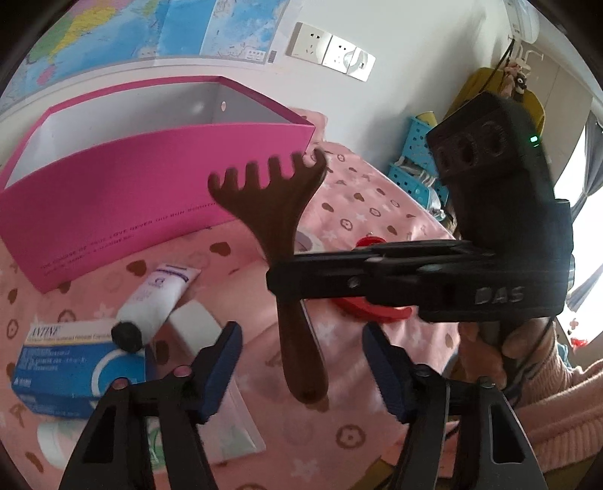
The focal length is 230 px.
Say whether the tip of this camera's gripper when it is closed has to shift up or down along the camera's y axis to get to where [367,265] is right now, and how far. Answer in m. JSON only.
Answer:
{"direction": "up", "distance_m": 0.034}

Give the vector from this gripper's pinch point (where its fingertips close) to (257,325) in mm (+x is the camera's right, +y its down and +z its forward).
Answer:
(-30, 6, 19)

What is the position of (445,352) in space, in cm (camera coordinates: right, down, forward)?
(15.1, 9.3, 19.9)

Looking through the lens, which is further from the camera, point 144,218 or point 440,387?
point 144,218

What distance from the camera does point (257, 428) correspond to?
117mm

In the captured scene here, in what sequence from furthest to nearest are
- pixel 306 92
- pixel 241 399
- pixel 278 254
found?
pixel 306 92
pixel 241 399
pixel 278 254

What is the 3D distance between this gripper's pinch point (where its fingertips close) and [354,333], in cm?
7.5

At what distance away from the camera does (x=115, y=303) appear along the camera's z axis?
0.440 ft

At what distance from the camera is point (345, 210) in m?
0.306

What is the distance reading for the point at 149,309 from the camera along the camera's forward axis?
10.0 centimetres

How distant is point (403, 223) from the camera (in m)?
0.336

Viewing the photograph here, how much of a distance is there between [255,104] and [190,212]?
177 millimetres

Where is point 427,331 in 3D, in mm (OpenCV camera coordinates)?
(130, 70, 210)

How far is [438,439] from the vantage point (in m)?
0.042

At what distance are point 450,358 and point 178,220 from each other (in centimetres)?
29.9

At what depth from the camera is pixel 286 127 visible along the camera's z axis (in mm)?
175

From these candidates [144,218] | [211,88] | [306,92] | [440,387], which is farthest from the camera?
[306,92]

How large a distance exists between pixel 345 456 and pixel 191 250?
0.207 metres

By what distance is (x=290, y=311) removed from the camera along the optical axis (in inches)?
3.94

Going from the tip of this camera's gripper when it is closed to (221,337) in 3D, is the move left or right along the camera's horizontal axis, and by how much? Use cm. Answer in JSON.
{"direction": "left", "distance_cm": 3.6}

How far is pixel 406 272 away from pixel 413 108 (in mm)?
901

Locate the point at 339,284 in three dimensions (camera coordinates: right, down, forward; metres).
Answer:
(0.014, 0.007, 0.087)

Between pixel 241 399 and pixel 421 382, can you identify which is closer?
pixel 421 382

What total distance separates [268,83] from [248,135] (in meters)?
0.330

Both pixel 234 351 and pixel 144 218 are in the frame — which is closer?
pixel 234 351

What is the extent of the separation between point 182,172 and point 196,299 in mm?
93

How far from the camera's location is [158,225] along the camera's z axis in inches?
6.50
